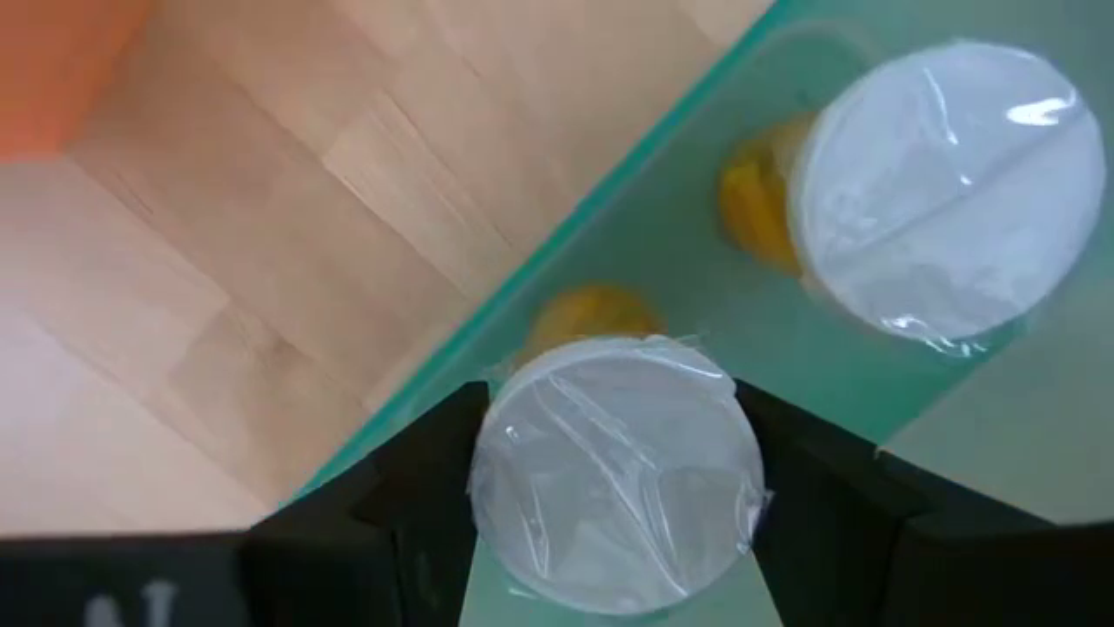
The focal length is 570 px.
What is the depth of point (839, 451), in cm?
7.5
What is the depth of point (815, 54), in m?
0.15
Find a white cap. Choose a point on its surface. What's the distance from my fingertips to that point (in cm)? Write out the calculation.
Where the fingertips would meet: pixel (610, 408), depth ≈ 10.9 cm
White cap: pixel (618, 474), depth ≈ 8.4 cm
Ahead = object depth - fingertip depth = 8.4 - 10.9 = -2.5 cm
Right of the fingertips ≈ -0.1 cm
Down from the fingertips ≈ 0.6 cm
Total distance = √(ahead² + right² + down²) = √((-2.5)² + (-0.1)² + 0.6²) = 2.6 cm
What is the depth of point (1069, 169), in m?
0.08
